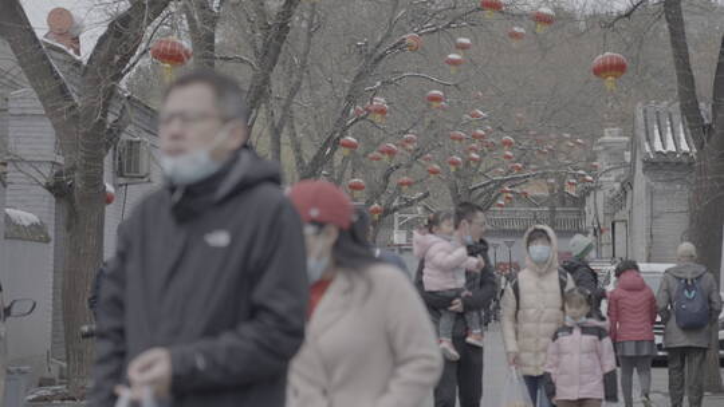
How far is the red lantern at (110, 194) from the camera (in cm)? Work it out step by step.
Opposite edges: (107, 182), (108, 204)
Physical span ≈ 31.2 cm
Span in pixels = √((108 - 107)² + (204 - 182)²) = 22 px
Focal length ≈ 1430 px
Distance from the camera = focal length × physical span / span in pixels = 1430 × 31.2 / 22 = 2028.0 cm
